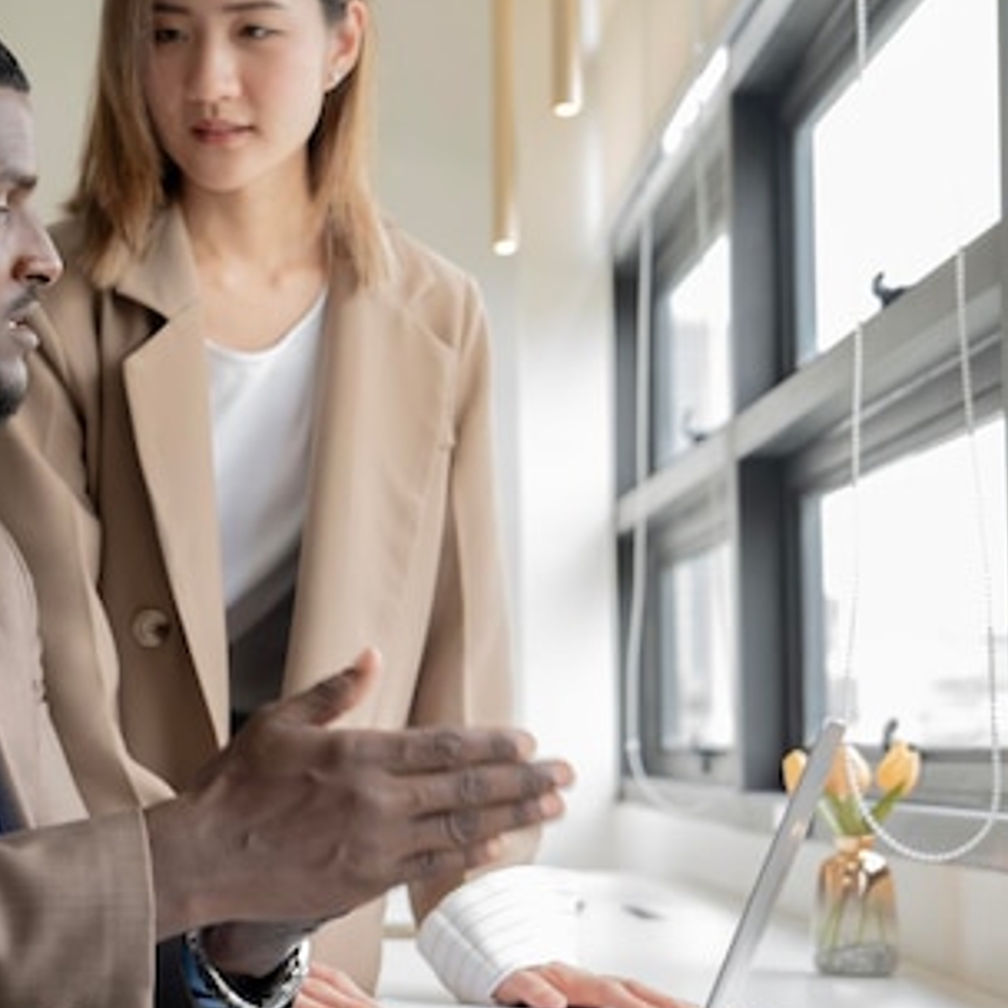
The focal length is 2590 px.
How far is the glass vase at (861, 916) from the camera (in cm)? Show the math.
Edges: (856, 837), (856, 977)
True size ~ 12.5 cm
Size in the image = 977 - 837 = 140 px
Distance from the camera = focal length * true size / size in the image = 2590 * 12.5 / 140 = 231.2 cm
